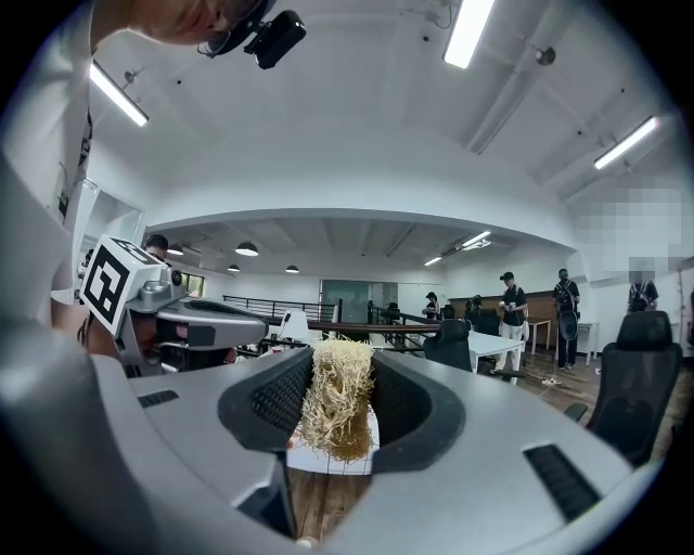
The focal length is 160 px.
The estimated depth of the surface at (347, 158) from the camera is 172 cm.
The estimated depth of the surface at (315, 281) from the camera is 618 cm.
The estimated depth of the surface at (367, 170) from the camera is 169 cm.
